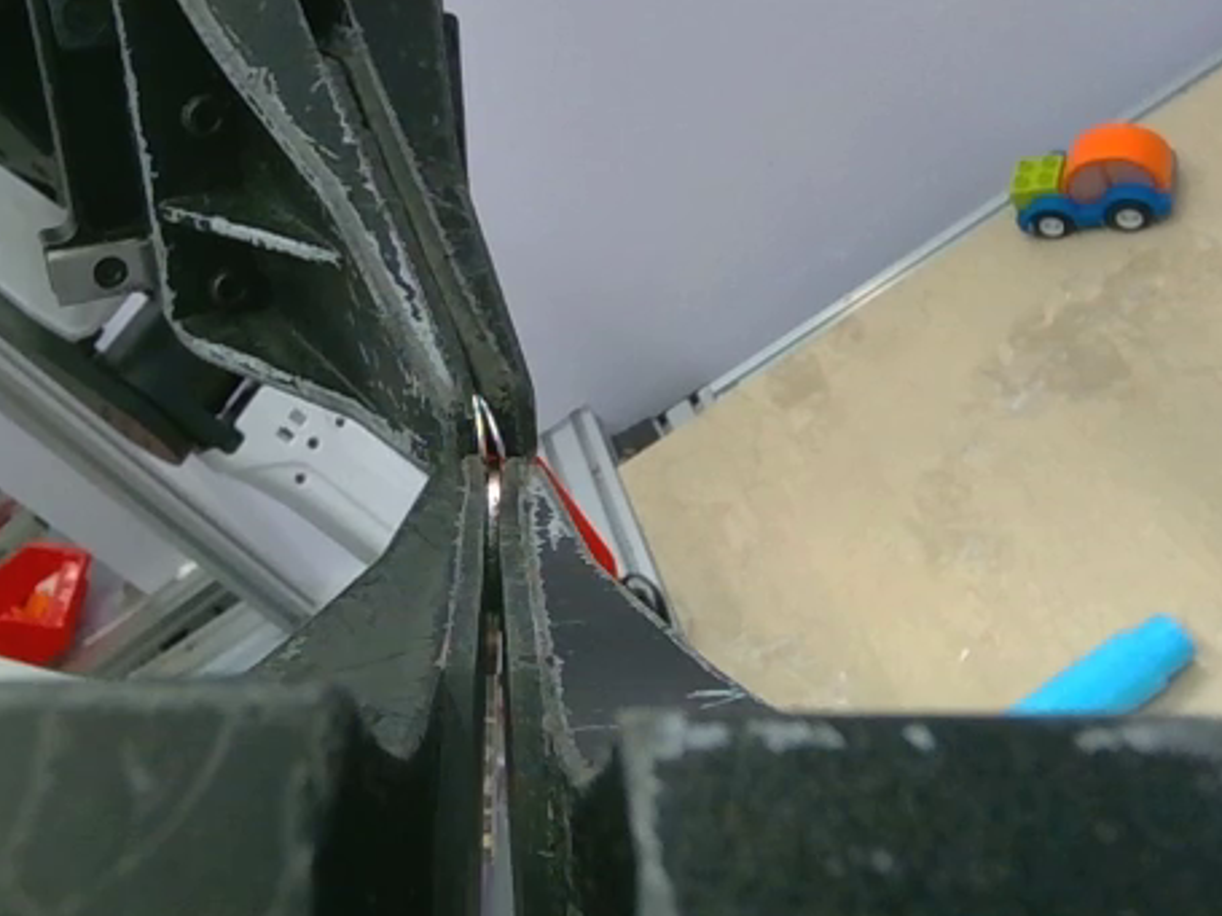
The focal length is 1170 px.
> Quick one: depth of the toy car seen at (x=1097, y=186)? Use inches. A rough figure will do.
In camera coordinates, the toy car seen at (x=1097, y=186) has a depth of 30 inches.
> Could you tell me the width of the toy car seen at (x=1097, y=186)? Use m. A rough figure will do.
The breadth of the toy car seen at (x=1097, y=186) is about 0.06 meters.
